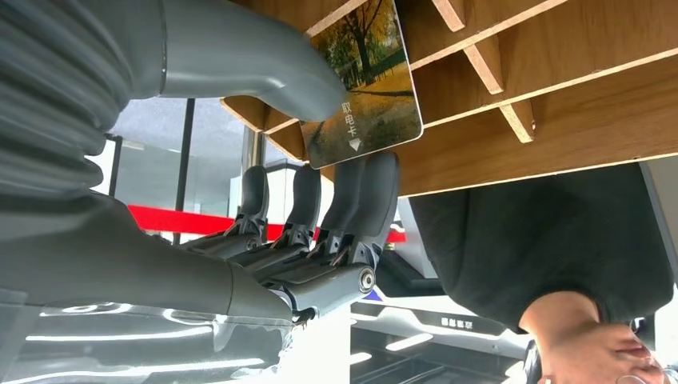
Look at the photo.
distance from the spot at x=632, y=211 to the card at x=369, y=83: 25.5 inches
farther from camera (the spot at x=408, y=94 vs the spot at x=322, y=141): the spot at x=322, y=141
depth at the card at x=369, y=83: 4.6 inches
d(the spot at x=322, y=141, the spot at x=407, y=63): 1.8 inches
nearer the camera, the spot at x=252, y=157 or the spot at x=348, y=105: the spot at x=348, y=105
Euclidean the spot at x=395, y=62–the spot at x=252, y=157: 32.7 inches
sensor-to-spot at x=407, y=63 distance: 4.1 inches
